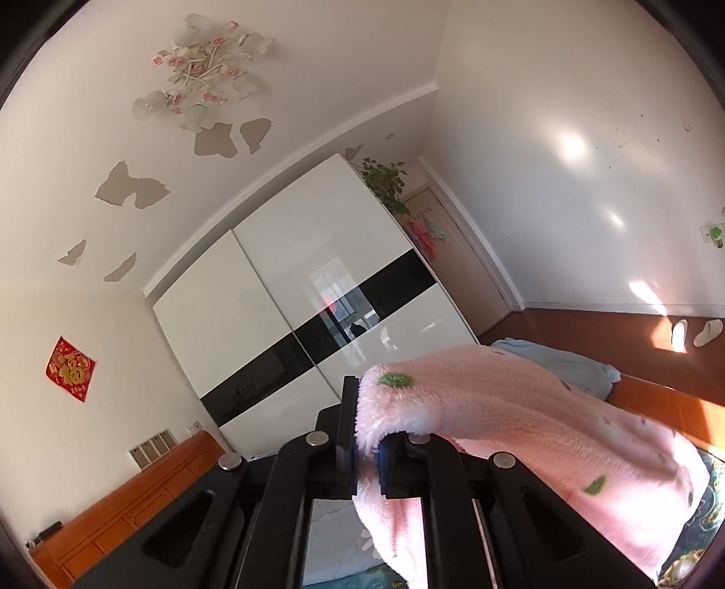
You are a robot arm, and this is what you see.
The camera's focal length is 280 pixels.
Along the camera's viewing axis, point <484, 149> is 1.96 m out.
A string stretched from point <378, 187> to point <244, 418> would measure 2.08 m.
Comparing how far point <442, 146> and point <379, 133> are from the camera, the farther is point <442, 146>.
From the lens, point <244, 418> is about 1.96 m away.
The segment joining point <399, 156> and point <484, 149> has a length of 1.15 m.
